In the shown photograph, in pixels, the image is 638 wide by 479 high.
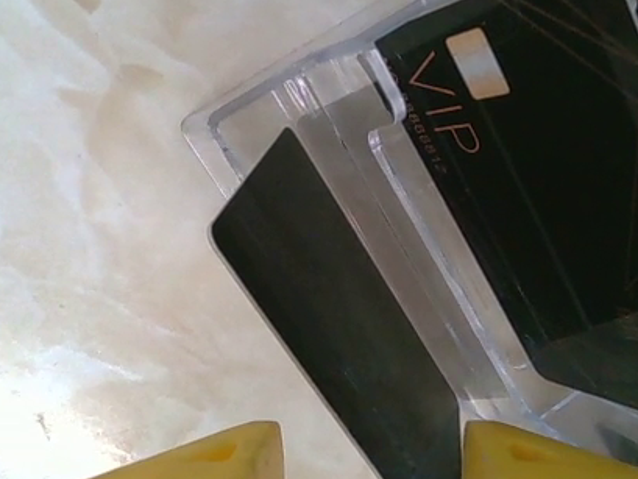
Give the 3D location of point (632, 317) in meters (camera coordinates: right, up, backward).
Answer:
(0.052, -0.013, -0.098)

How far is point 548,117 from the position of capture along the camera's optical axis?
8.6 centimetres

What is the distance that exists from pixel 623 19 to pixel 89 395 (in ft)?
0.43

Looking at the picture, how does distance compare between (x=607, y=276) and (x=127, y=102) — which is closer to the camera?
(x=607, y=276)

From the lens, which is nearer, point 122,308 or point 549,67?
point 549,67

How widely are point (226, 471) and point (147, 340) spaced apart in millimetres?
73

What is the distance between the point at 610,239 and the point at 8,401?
0.420 ft

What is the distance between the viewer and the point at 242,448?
0.270 ft

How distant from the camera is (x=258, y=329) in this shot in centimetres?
14.8

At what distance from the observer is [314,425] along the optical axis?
0.16 meters

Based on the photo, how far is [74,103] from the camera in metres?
0.13

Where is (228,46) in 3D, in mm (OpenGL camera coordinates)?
(-19, 41, -131)

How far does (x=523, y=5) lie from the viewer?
0.257ft

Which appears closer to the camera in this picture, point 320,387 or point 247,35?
point 320,387

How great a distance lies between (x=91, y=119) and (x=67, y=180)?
0.045 feet

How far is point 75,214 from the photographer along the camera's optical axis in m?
0.13

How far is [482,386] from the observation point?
0.16 m
